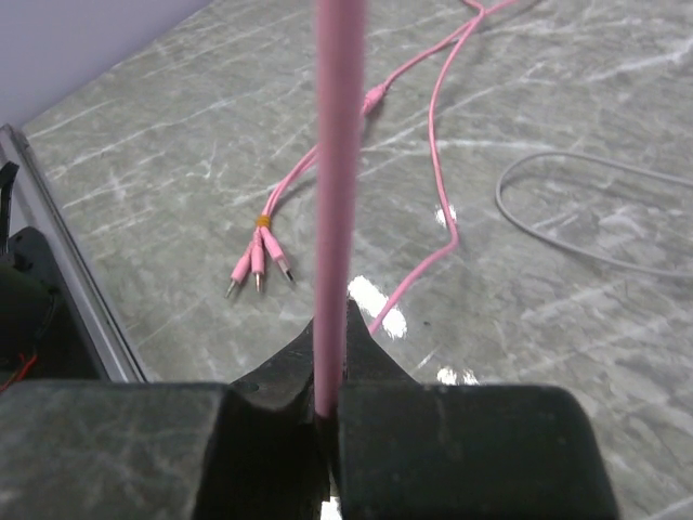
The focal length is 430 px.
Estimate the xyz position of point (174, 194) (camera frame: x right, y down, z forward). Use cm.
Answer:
(-15.5, -5.5, 36.6)

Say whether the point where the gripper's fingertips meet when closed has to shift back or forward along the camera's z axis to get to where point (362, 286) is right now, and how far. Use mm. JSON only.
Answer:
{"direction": "forward", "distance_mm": 132}

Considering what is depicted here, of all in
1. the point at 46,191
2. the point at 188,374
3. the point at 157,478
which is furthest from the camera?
the point at 46,191

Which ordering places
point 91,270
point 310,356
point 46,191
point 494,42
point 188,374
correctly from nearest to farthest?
point 310,356
point 188,374
point 91,270
point 494,42
point 46,191

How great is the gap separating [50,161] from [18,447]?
50.7 cm

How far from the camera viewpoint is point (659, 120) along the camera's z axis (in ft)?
0.97

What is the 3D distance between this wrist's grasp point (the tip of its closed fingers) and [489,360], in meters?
0.13

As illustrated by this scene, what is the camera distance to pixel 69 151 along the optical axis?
43.4 cm

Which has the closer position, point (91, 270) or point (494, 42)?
point (91, 270)

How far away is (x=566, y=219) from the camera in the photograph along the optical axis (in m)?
0.27

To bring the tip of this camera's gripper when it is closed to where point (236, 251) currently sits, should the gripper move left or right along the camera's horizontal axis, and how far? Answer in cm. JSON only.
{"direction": "left", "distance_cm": 8.3}

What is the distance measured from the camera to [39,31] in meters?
0.45

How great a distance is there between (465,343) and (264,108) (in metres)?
0.28

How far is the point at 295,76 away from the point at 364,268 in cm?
23.1

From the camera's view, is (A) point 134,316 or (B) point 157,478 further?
(A) point 134,316

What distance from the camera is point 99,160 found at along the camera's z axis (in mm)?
416

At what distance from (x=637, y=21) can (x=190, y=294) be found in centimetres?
42.0

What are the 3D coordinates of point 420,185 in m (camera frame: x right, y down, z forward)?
(0.048, -0.053, 0.313)

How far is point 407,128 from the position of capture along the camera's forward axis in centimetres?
34.4

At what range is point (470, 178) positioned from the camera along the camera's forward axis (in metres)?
0.31

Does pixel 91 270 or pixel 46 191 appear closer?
pixel 91 270

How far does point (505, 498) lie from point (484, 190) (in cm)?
28.8

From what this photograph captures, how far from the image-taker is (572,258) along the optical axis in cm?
25.9

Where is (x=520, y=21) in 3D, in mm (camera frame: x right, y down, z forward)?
(150, -214, 382)

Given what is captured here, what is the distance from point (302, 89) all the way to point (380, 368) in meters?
0.36

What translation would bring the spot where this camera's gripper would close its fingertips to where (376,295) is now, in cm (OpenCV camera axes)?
(1.9, 0.6, 12.6)

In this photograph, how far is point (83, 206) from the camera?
386 mm
